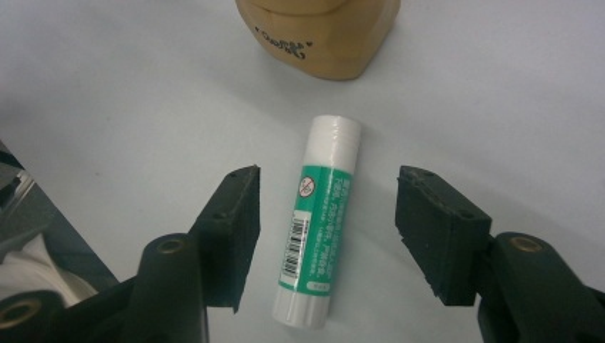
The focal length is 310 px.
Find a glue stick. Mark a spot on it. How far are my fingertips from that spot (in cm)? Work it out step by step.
Where the fingertips would meet: at (326, 188), depth ≈ 11.2 cm
Glue stick: at (307, 270), depth ≈ 13.2 cm
Forward = object depth - fingertip depth = 13.2 - 11.2 = 2.0 cm
Right of the fingertips ≈ -0.6 cm
Down from the fingertips ≈ 3.6 cm
Distance = √(forward² + right² + down²) = √(2.0² + (-0.6)² + 3.6²) = 4.2 cm
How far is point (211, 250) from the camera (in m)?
0.069
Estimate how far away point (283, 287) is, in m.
0.134
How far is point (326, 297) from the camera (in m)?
0.134
